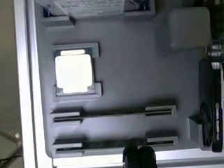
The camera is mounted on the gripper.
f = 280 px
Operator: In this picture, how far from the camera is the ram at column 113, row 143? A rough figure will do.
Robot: I'd say 33 centimeters.
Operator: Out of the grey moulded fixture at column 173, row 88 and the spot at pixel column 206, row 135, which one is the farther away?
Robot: the grey moulded fixture at column 173, row 88
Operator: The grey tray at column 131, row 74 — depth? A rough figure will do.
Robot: Somewhere near 33 centimeters.
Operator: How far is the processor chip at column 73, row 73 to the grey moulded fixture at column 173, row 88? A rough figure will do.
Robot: roughly 12 centimeters
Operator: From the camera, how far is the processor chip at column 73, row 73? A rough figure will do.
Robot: Roughly 32 centimeters.
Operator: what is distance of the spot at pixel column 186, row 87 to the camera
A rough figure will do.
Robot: About 33 centimeters from the camera.
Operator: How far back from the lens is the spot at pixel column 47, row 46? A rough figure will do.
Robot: The depth is 33 centimeters.
